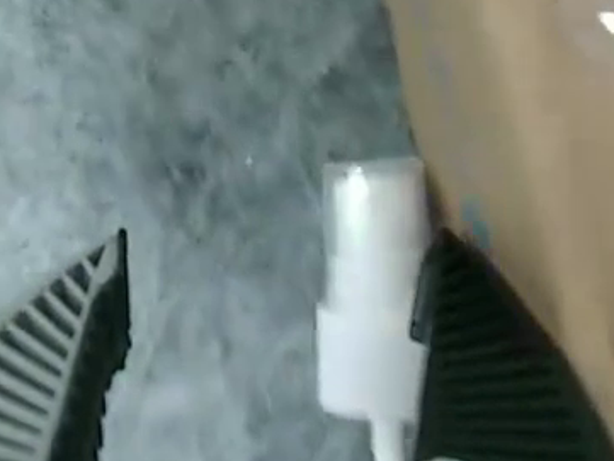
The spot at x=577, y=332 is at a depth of 10.5 centimeters.
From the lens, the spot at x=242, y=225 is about 14.6 centimeters away.
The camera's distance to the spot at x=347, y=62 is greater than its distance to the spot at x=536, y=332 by 3.3 centimeters.
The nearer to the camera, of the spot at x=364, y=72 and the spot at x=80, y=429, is the spot at x=80, y=429.
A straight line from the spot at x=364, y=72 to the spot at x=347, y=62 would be 0.4 centimeters long.
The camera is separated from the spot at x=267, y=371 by 15.3 centimeters.
